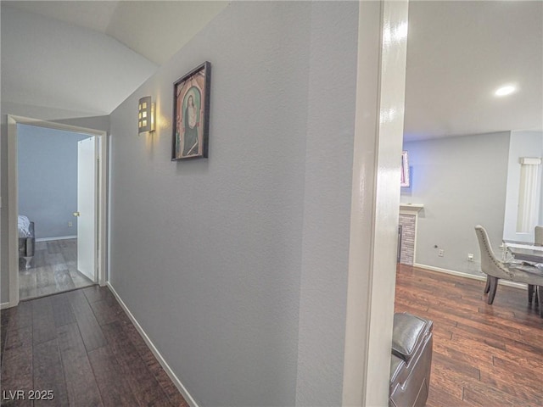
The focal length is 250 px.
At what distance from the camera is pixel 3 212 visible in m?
2.57

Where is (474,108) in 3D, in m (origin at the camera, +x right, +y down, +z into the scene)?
(2.53, -1.18, 3.06)

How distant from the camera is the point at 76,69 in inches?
119

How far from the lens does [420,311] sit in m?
2.95

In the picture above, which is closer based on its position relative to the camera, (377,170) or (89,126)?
(377,170)

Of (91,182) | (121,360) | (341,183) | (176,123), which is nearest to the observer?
(341,183)

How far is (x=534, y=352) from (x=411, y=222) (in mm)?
2949

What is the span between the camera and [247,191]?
110 cm

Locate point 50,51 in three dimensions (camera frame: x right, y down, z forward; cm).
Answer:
(-258, -178, 287)

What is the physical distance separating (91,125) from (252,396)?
3.43 meters

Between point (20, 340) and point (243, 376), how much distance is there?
7.38 ft

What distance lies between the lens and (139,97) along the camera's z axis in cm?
231

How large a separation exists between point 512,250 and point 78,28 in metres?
5.96

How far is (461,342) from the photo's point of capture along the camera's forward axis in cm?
232

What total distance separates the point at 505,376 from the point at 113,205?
409cm

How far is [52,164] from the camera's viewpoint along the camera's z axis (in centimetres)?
577

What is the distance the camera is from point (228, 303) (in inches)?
48.0

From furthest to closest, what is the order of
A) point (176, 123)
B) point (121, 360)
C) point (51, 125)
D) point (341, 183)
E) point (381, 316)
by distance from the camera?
1. point (51, 125)
2. point (121, 360)
3. point (176, 123)
4. point (381, 316)
5. point (341, 183)

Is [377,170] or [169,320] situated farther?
[169,320]

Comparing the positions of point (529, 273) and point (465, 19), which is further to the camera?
point (529, 273)

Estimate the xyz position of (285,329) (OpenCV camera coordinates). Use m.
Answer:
(0.05, 0.48, 0.93)

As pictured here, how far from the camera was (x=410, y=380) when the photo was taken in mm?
1114

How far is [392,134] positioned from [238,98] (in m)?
0.70
